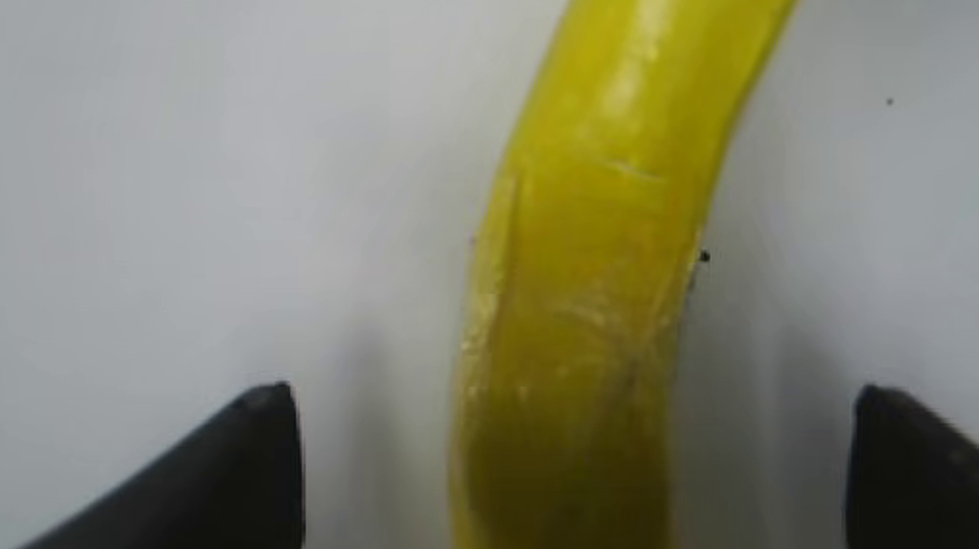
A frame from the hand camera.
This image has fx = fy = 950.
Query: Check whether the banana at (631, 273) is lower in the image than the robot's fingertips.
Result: no
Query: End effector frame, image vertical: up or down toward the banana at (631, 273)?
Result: up
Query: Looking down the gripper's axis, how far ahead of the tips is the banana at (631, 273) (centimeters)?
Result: 2.7
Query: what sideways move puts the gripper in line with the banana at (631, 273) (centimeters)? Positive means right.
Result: 0.9
